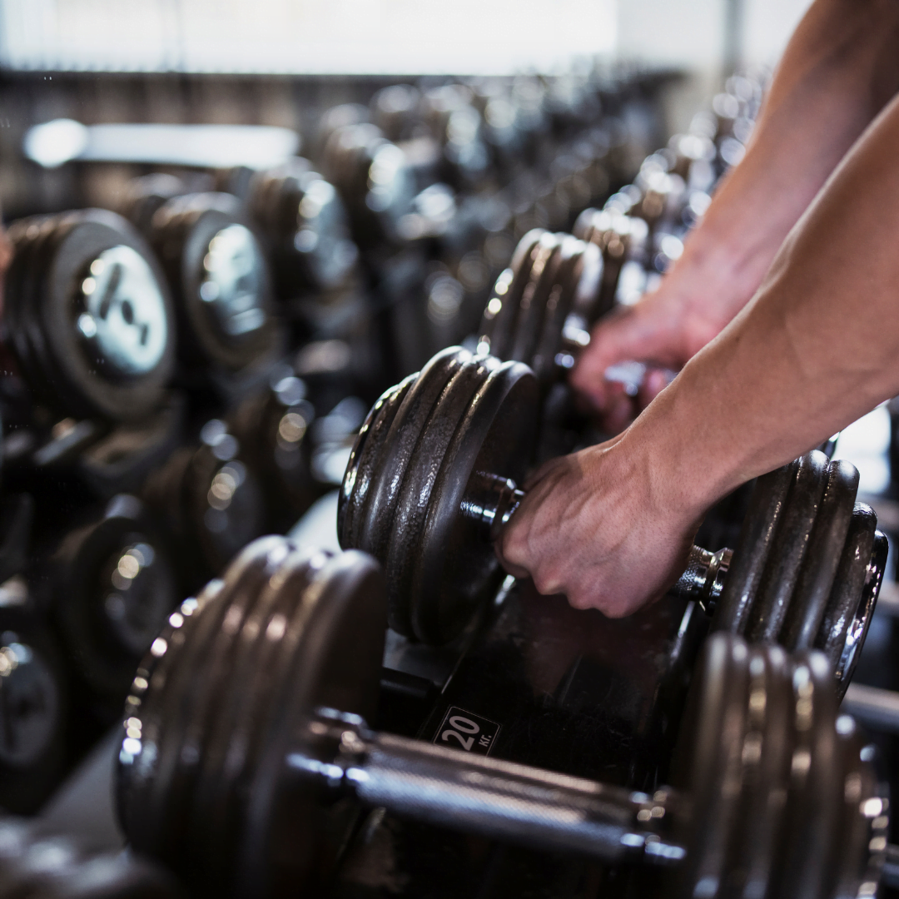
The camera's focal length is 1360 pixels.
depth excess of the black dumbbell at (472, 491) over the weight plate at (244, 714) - 226 mm
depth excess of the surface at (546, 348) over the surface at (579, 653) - 287 mm
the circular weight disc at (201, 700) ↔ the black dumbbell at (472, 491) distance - 280 mm
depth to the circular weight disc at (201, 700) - 703 mm
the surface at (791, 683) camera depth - 700 mm
